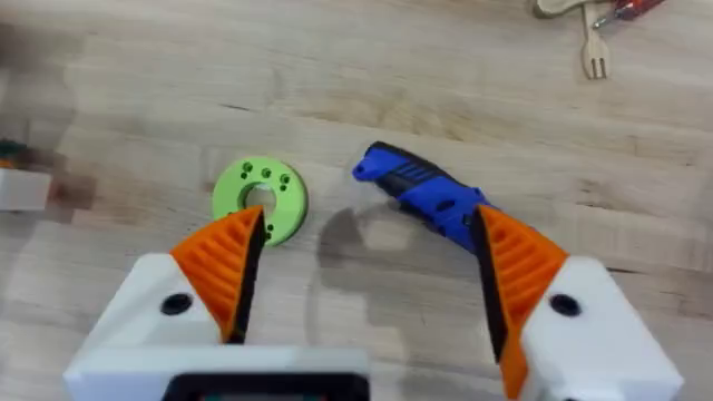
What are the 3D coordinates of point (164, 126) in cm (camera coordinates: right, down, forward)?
(-20.3, -7.0, 42.0)

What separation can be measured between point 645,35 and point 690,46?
4.5 centimetres

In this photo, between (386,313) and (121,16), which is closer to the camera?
(386,313)

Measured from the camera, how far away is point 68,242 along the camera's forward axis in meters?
0.41

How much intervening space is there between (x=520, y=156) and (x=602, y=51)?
13.5 centimetres

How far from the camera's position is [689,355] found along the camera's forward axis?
388 millimetres

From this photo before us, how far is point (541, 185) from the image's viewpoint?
405mm

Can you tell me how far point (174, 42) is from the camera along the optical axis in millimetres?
427

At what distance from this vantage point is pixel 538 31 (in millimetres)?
419

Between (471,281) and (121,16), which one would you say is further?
(121,16)

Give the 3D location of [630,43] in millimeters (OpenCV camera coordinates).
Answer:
(274, -154, 415)

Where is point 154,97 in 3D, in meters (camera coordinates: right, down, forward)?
(-0.215, -0.101, 0.423)

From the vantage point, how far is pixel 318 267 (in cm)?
40.4

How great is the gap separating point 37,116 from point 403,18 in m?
0.40

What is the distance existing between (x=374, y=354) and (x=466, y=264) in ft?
0.41

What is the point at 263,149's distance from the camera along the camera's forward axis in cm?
41.5

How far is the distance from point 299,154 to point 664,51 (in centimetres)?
38.6

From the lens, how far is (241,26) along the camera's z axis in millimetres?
427

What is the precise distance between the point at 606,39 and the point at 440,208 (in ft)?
0.85

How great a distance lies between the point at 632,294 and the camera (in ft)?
1.29
